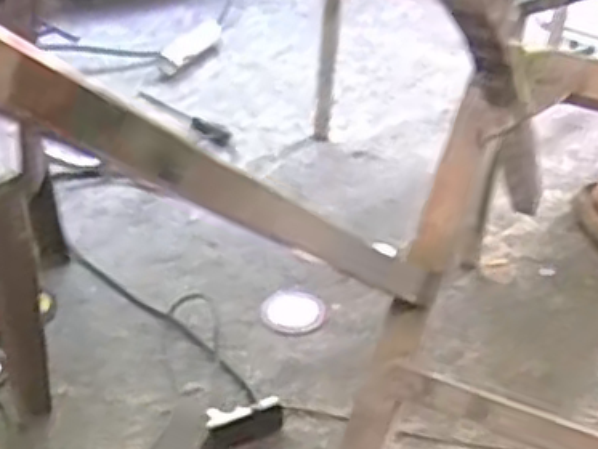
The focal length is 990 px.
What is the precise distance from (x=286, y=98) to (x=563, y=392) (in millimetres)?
1011

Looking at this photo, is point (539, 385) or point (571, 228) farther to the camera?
point (571, 228)

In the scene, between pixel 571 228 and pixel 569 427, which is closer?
pixel 569 427

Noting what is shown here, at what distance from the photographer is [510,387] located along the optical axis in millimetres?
1491

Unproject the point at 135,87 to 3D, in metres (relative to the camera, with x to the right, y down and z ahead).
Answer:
(-0.368, -0.305, 2.268)

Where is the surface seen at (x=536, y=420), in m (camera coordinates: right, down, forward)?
(0.346, 0.286, 1.428)

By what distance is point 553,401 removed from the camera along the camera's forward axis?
146.8cm

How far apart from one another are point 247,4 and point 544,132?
90.2cm

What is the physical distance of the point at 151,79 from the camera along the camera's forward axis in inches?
91.23

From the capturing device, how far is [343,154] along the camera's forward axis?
203.7cm

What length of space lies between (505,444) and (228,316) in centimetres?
49.4

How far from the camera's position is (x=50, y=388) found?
4.764 ft

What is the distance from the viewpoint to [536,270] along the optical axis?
1755mm

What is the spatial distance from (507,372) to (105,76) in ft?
3.930

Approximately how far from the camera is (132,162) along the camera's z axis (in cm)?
201.1

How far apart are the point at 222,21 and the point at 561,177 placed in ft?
3.295

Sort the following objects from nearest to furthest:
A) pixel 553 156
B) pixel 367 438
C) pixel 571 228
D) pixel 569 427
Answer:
pixel 367 438 → pixel 569 427 → pixel 571 228 → pixel 553 156

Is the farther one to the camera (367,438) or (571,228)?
(571,228)

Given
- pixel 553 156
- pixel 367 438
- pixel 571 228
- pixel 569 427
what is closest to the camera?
pixel 367 438

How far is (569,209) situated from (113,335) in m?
0.882

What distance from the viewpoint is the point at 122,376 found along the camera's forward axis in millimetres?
1504

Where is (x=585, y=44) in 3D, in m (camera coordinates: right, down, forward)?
(0.678, -0.422, 2.396)

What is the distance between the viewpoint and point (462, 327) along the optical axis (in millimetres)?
1618
